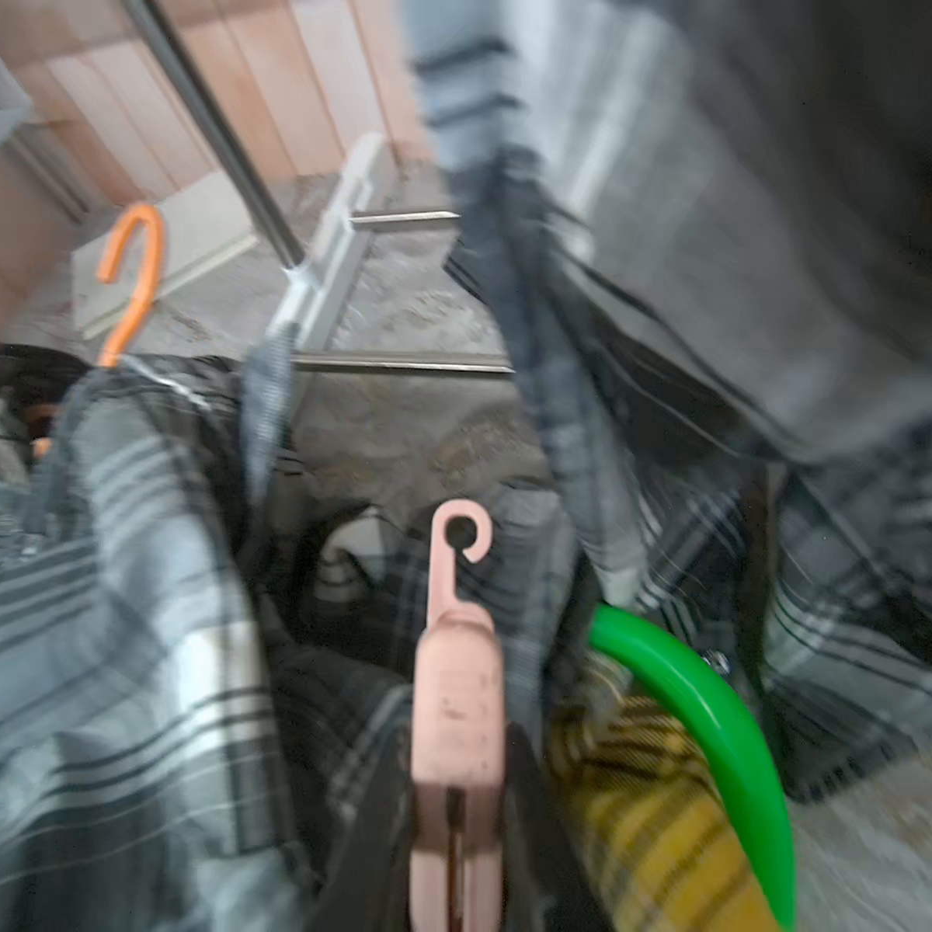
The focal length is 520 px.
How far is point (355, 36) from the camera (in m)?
0.511
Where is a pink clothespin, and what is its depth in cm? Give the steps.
Location: (439, 843)
Endpoints: (413, 715), (505, 716)
Size in pixels = √((505 − 413)² + (716 − 715)²) = 92 px
True size ≈ 1.3 cm
Distance from the camera = focal length × true size ÷ size in pixels = 520 × 1.3 ÷ 92 = 7.3 cm
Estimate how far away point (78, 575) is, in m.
0.166
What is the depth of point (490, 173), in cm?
9.4
